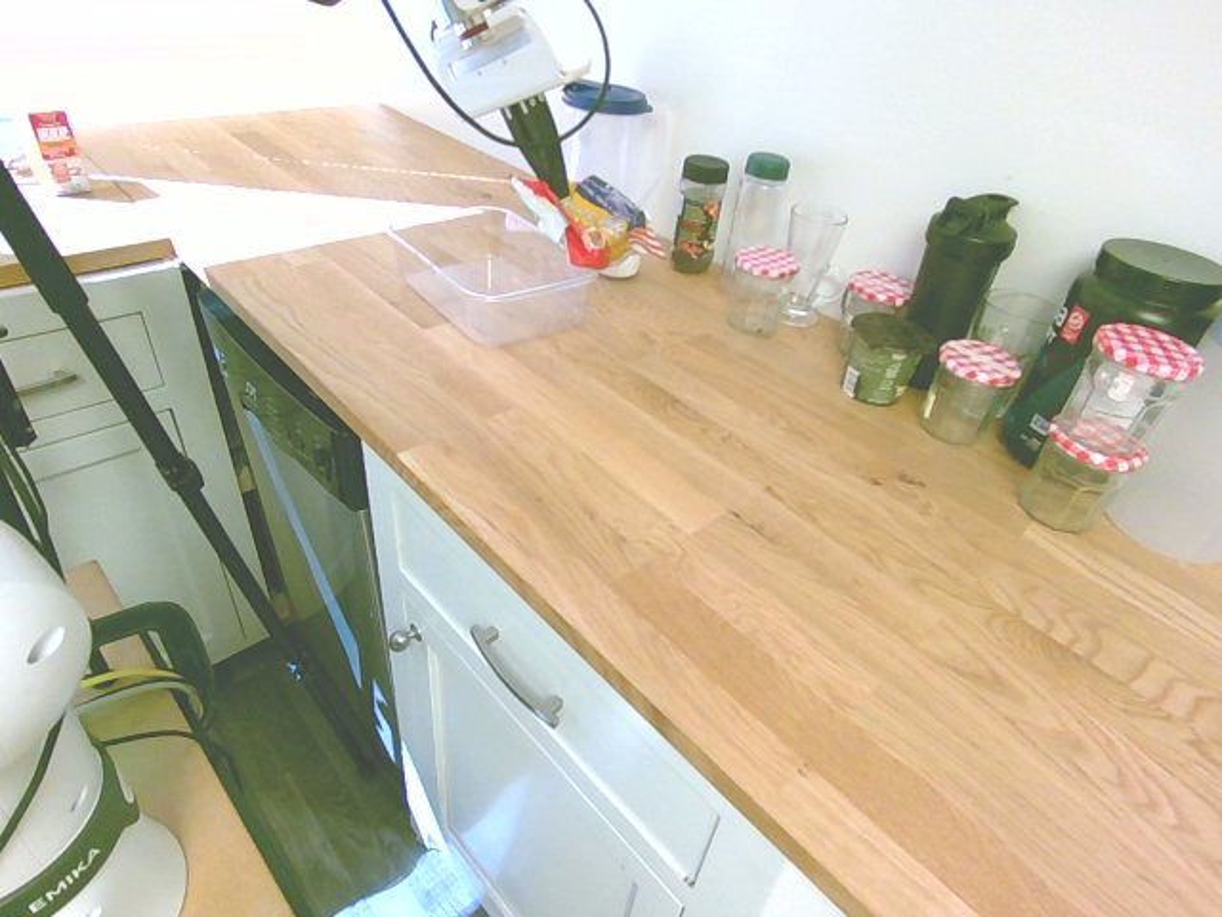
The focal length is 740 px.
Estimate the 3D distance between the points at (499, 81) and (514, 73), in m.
0.027
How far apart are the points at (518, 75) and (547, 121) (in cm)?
5.6
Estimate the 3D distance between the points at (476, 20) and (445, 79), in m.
0.105
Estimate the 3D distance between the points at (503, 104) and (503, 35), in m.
0.066
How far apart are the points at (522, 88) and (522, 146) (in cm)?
6.8
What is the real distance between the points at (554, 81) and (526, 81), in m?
0.039
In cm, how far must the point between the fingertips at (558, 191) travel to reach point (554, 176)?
2.0
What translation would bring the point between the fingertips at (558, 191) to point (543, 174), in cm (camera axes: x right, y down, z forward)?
-1.4, -1.1, -1.8
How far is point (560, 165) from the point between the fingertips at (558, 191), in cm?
2.7
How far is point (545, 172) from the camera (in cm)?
74.8
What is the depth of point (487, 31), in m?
0.667
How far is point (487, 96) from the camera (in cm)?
72.6
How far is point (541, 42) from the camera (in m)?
0.628
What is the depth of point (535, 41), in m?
0.636
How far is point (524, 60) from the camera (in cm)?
66.1
